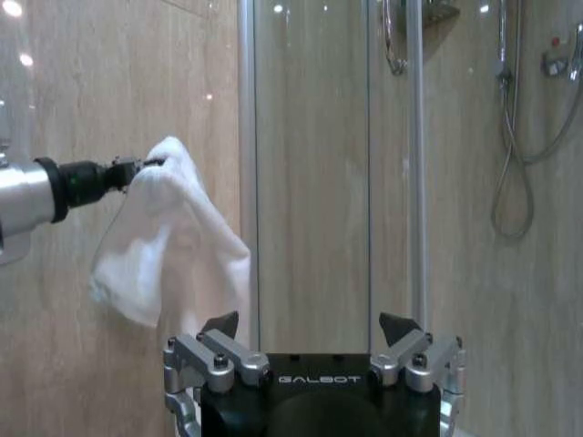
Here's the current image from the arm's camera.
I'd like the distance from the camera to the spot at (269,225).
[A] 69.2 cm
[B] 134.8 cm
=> [A] 69.2 cm
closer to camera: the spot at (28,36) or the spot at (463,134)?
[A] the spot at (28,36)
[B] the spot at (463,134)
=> [A] the spot at (28,36)
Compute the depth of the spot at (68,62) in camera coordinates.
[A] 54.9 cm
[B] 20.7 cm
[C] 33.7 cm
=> [A] 54.9 cm
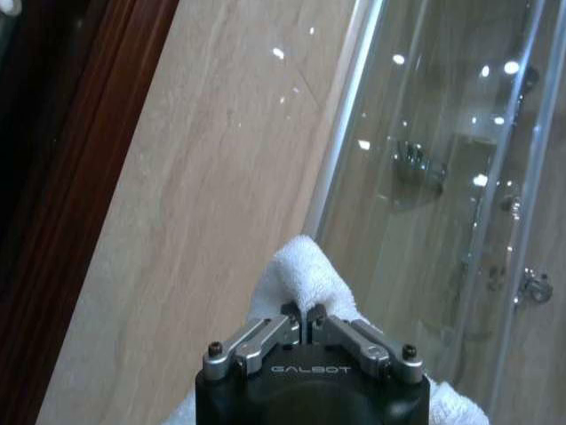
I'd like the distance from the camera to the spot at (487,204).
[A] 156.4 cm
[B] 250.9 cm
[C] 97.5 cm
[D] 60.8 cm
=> [D] 60.8 cm
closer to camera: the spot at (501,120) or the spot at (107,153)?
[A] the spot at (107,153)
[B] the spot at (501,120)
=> [A] the spot at (107,153)
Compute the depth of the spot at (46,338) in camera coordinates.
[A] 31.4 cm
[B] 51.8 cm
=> [A] 31.4 cm
